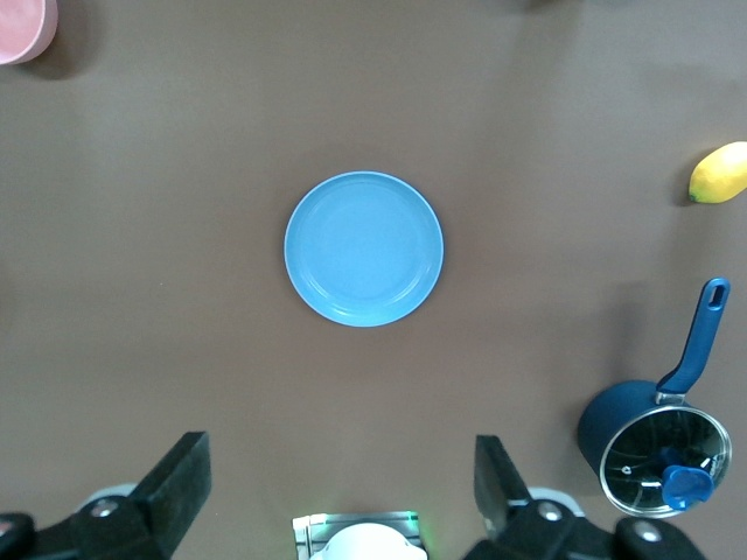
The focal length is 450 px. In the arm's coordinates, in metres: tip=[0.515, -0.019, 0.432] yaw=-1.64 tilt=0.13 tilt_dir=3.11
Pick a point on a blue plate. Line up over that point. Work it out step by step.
Blue plate: pixel (364, 239)
Spot straight below the gripper: (362, 246)
Error right in the picture ≈ 0.002 m
Error up in the picture ≈ 0.009 m
Picture right, in the arm's axes = (cos(yaw), sin(yaw)) = (cos(-1.64), sin(-1.64)) = (-0.069, -0.998)
Picture up, in the arm's axes = (-sin(yaw), cos(yaw)) = (0.998, -0.069)
Move = error right · picture right + error up · picture up = 0.002 · (-0.069, -0.998) + 0.009 · (0.998, -0.069) = (0.009, -0.003) m
New position = tip + move = (0.515, -0.019) + (0.009, -0.003) = (0.524, -0.022) m
Length of the move = √(0.009² + (-0.003)²) = 0.009 m
Lined up before moving (within 0.02 m)? 0.009 < 0.02, so yes
